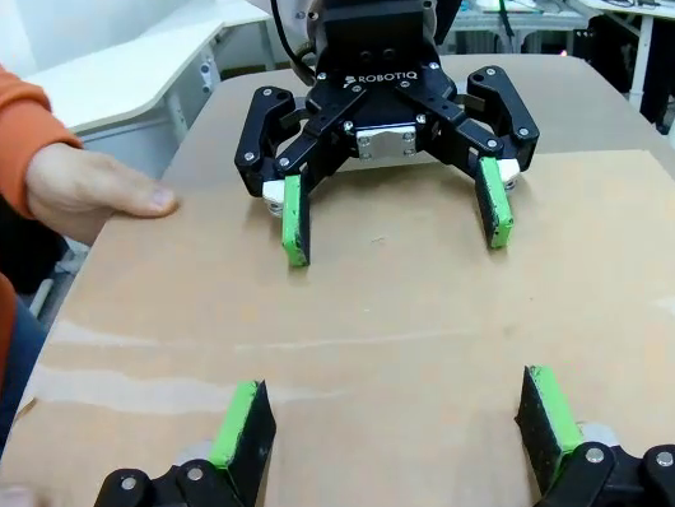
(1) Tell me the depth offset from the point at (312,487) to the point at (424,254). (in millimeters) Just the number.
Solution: 70
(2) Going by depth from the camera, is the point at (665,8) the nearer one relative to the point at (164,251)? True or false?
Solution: False
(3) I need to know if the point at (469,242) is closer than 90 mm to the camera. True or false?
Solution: False
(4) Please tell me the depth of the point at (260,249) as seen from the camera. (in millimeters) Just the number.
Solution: 222
